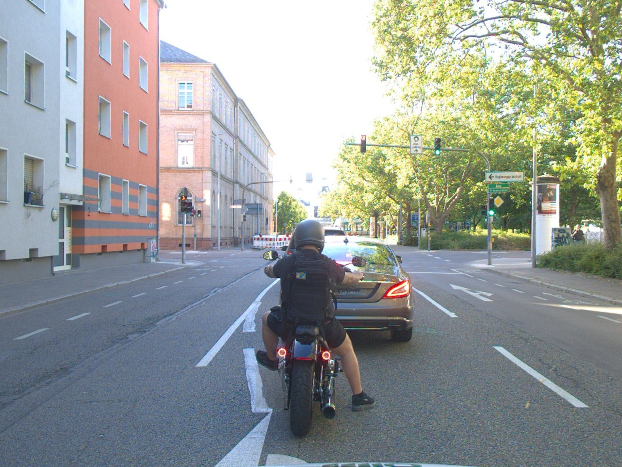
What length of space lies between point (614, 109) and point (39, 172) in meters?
17.2

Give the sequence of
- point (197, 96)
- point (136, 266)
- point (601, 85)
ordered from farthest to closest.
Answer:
point (197, 96), point (136, 266), point (601, 85)

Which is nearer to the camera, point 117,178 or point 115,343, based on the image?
point 115,343

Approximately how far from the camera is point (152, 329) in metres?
10.4

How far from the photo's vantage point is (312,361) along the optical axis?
14.7 feet

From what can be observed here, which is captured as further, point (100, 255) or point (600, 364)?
point (100, 255)

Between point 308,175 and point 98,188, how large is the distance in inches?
1167

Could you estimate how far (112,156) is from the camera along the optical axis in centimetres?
2499

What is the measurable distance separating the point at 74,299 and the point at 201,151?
34.2 meters

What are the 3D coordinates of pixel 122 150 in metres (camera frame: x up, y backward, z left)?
(3.25, -26.23, 7.75)

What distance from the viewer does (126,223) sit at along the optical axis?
2681cm

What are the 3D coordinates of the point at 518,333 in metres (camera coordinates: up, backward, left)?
(-1.48, -9.63, -3.22)

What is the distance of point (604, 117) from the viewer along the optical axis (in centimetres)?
1827

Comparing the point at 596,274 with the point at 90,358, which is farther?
the point at 596,274

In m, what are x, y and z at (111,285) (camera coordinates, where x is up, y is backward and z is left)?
(-1.41, -18.14, 5.67)

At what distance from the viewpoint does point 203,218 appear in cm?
4852

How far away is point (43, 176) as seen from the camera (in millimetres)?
19084

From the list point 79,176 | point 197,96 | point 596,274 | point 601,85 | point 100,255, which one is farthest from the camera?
point 197,96

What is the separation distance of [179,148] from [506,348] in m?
43.3

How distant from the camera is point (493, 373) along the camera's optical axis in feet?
22.5

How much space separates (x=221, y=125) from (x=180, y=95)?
17.4ft

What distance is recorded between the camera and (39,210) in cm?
1873

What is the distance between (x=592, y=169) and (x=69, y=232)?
19.2 meters
